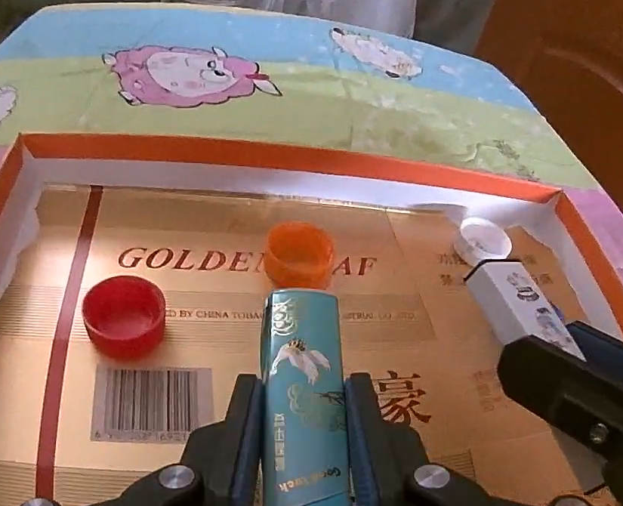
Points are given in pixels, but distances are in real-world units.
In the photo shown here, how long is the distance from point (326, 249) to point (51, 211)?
0.421 feet

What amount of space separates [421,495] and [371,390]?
0.041m

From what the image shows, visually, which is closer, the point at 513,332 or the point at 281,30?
the point at 513,332

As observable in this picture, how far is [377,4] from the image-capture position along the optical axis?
1194mm

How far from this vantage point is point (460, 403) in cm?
17.0

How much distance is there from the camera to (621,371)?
11.6cm

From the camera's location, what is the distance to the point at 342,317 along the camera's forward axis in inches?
7.38

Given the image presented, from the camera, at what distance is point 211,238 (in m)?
0.202

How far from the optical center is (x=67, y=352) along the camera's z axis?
147 mm

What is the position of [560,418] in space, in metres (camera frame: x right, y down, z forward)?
(0.063, 0.041, 0.099)

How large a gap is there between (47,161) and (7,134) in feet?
0.235

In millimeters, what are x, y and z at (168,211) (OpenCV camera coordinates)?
(-66, -19, 206)

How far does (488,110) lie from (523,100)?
3.93 inches

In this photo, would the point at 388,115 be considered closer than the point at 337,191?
No

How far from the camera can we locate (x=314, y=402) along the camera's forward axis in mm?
116

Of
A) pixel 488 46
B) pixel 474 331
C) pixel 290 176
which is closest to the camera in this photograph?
pixel 474 331

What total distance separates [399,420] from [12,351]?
145mm

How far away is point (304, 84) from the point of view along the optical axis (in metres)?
0.334

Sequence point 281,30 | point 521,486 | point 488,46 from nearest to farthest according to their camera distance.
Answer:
point 521,486, point 281,30, point 488,46

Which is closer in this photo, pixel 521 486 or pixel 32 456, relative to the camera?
pixel 32 456

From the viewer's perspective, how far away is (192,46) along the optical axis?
1.143 feet

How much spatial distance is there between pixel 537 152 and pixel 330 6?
116.3 centimetres

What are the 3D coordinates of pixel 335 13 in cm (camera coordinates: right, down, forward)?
(7.6, -73.6, 129.4)
